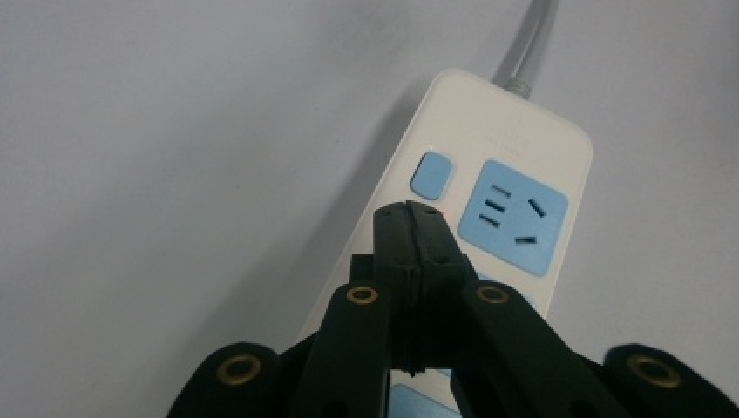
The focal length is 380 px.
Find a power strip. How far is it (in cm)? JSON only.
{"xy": [490, 161], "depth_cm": 14.1}
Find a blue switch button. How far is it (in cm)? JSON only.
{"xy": [429, 178], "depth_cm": 13.7}
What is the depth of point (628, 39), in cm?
20.9
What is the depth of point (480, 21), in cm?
20.1
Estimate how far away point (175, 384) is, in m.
0.132
